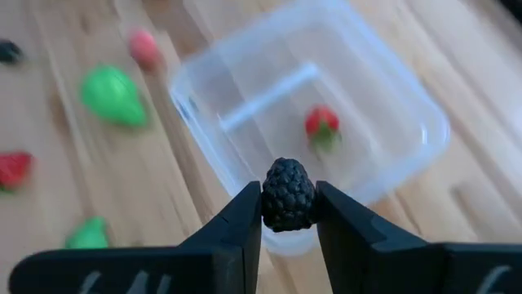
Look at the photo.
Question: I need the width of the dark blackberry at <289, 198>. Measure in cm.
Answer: 1.9 centimetres

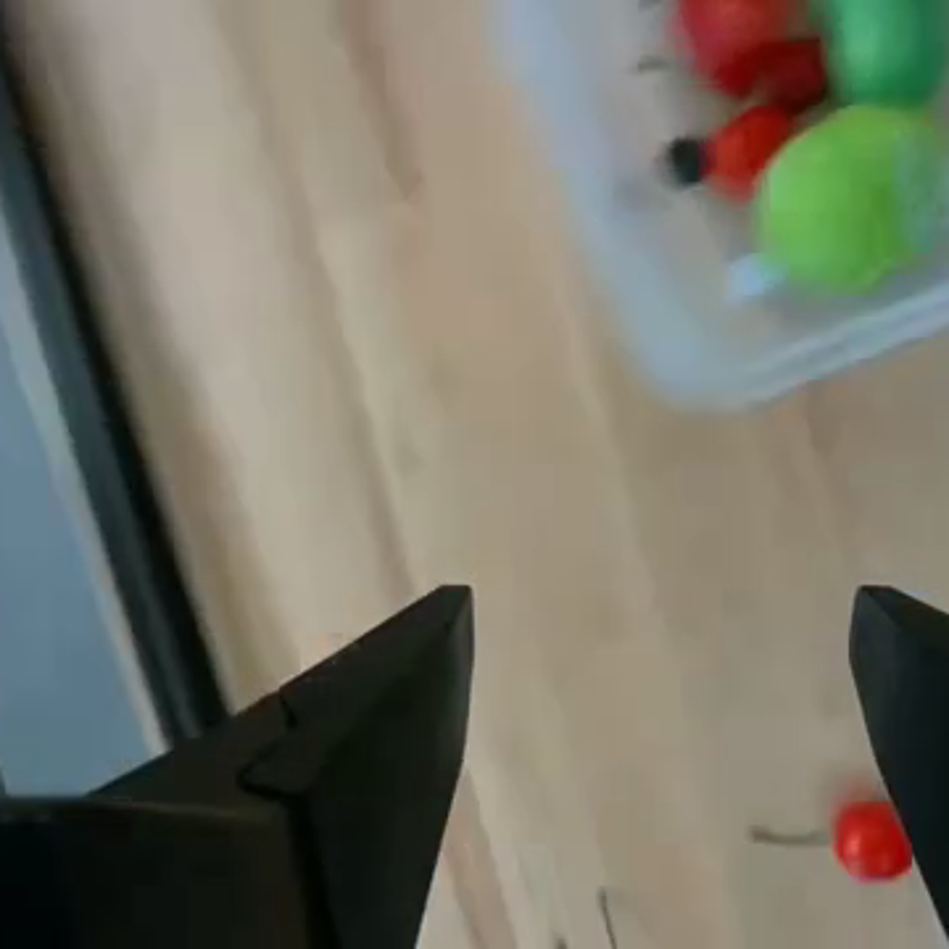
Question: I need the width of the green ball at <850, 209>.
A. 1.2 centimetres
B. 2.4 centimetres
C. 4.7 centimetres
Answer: C

